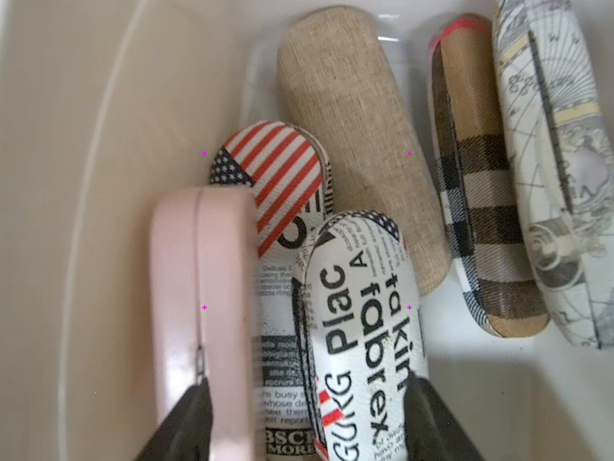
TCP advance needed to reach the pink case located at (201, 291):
30 millimeters
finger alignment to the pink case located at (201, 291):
30 millimeters to the left and 9 millimeters up
